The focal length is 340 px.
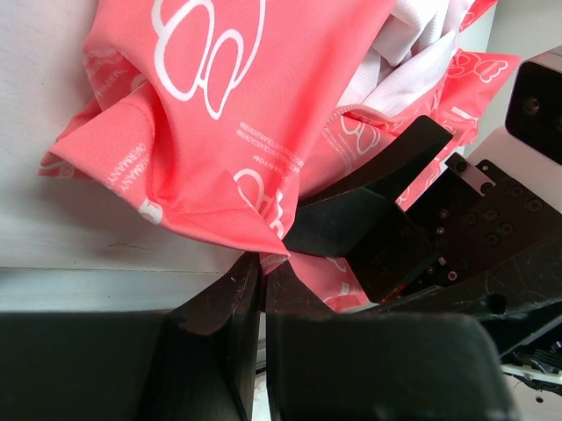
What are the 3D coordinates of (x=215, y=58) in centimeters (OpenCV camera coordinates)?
(-2.1, -5.5, 11.8)

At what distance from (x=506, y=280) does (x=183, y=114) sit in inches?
5.35

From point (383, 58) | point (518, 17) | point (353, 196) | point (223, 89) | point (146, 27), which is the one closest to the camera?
point (146, 27)

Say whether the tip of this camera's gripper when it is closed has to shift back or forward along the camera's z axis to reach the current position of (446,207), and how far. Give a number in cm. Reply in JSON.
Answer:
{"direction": "forward", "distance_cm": 4.0}

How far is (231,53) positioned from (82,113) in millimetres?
55

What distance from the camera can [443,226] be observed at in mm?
186

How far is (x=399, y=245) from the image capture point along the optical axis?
195 millimetres

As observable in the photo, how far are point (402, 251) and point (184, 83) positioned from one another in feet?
0.478

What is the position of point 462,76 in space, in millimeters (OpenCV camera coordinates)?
(267, -201, 489)

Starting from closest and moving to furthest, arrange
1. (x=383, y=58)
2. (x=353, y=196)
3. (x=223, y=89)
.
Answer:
(x=223, y=89)
(x=353, y=196)
(x=383, y=58)

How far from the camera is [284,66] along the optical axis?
141 mm

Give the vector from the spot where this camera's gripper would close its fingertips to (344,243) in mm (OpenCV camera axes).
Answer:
(46, -1, 54)

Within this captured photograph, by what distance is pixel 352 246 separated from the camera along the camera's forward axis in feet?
0.684

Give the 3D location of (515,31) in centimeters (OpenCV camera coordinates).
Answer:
(51.9, -40.4, 73.9)

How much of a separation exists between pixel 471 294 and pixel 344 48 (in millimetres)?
117

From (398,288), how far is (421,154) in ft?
0.246

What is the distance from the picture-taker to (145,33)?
98 millimetres

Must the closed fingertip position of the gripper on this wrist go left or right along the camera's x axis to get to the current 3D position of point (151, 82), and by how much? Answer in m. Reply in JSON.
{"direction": "left", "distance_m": 0.031}

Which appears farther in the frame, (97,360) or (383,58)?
(383,58)

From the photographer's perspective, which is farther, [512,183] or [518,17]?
[518,17]

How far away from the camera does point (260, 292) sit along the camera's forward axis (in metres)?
0.094

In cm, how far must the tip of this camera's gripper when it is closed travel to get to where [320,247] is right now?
5.6

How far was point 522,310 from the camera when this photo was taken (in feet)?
0.417

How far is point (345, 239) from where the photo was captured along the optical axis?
7.92 inches

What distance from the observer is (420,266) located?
186mm
